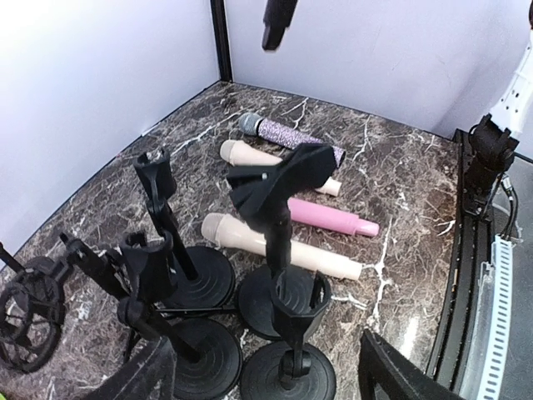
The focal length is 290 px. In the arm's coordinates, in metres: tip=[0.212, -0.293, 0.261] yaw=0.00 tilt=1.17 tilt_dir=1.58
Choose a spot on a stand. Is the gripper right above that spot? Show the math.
Stand: at (263, 189)
Going straight down, the gripper lands at: (274, 398)
Gap right in the image ≈ -0.001 m
Gap up in the image ≈ 0.109 m
Image right, in the arm's axes = (cos(yaw), sin(yaw)) = (cos(0.00), sin(0.00)) = (1.000, 0.000)
Image up, in the arm's axes = (-sin(yaw), cos(yaw)) = (0.000, 1.000)
Move = gap right · image right + gap up · image up = -0.001 · (1.000, 0.000) + 0.109 · (0.000, 1.000) = (-0.001, 0.109) m
Target = tip + move = (0.212, -0.293) + (-0.001, 0.109) = (0.211, -0.184) m
Length of the move = √((-0.001)² + 0.109²) = 0.109 m
Lined up (within 0.02 m)? 0.109 ≥ 0.02, so no
